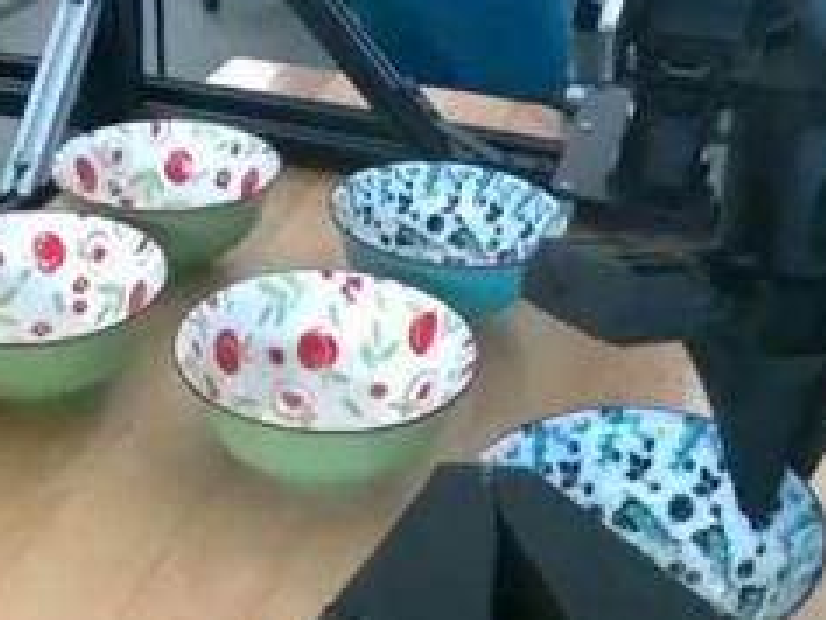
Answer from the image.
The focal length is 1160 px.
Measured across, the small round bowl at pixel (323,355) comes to 12 cm.
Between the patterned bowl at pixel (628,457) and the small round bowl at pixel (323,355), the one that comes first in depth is the patterned bowl.
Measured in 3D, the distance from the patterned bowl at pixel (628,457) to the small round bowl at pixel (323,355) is 15 cm.
